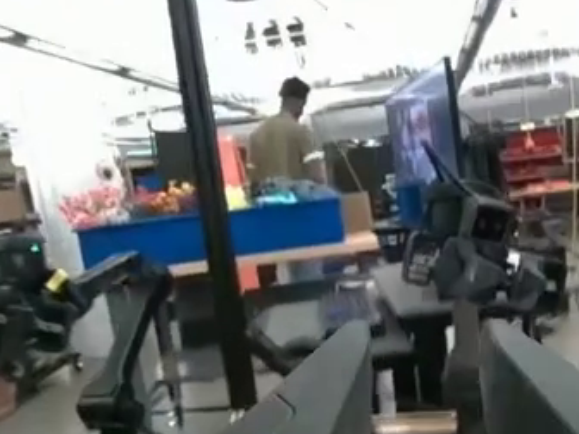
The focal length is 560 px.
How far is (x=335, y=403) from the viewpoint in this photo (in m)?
0.069

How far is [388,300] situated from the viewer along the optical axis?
133.9 cm

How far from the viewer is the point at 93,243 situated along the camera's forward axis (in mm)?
2259

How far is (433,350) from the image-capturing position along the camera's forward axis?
1225 millimetres

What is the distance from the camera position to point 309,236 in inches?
93.16

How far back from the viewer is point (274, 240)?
2364 millimetres

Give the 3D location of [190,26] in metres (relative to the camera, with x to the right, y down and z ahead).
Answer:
(-0.130, -0.257, 0.799)

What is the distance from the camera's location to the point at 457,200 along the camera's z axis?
0.636m

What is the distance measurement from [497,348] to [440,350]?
47.66 inches

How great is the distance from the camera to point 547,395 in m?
0.067

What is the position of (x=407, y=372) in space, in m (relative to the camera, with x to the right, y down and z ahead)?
(0.276, 0.364, 1.259)

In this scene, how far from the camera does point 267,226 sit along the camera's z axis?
93.01 inches

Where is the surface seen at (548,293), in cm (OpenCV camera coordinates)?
(28.5, 8.4, 57.6)
